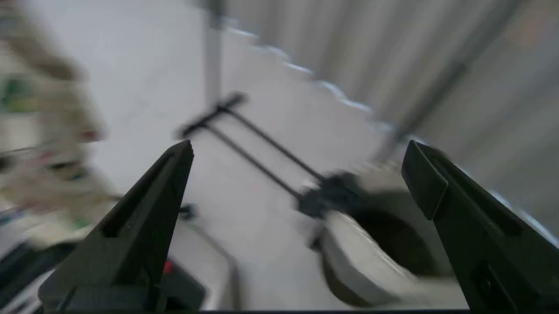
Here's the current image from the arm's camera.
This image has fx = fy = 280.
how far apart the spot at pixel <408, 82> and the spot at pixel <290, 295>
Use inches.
They're about 40.5 inches apart.
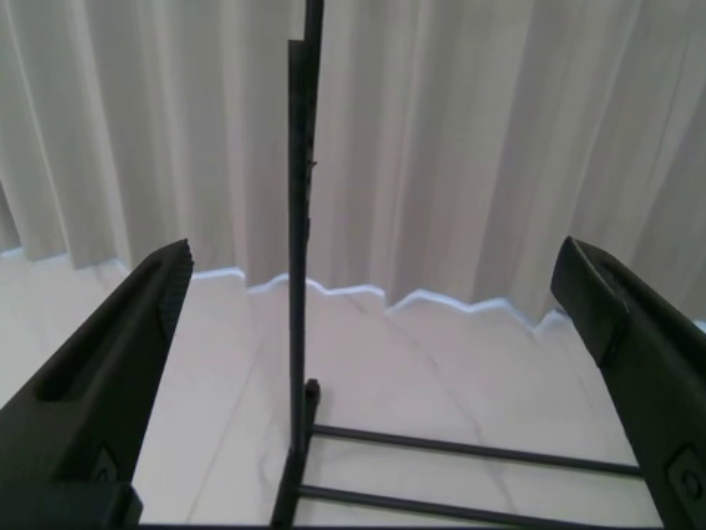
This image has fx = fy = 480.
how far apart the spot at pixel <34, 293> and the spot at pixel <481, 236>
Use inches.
They're about 49.1 inches apart.
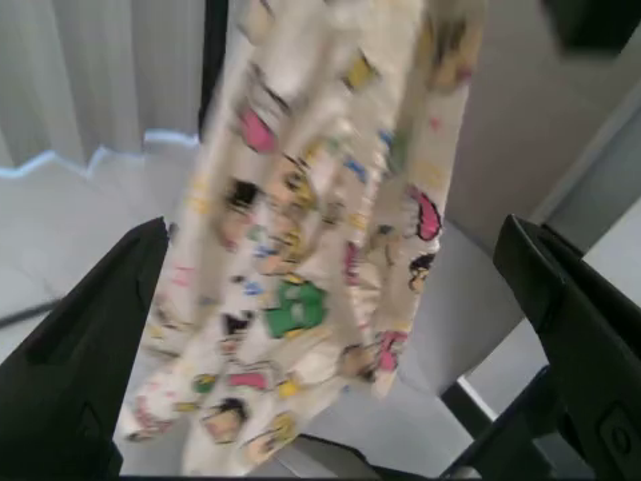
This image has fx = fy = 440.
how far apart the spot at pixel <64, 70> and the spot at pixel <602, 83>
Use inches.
They're about 56.4 inches apart.
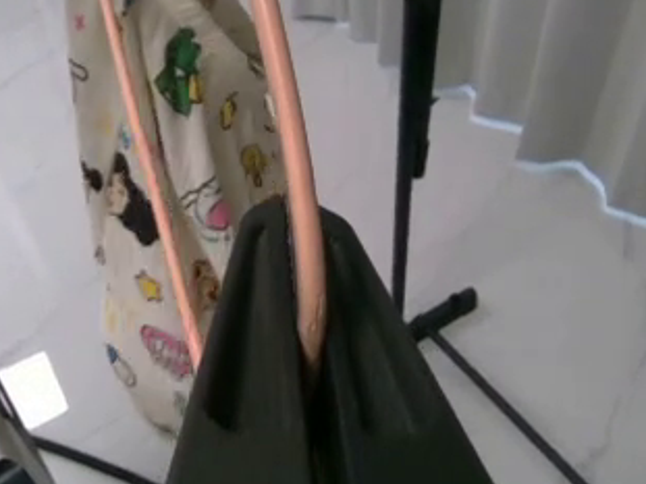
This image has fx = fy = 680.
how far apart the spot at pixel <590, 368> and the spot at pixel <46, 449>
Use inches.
They're about 40.7 inches apart.
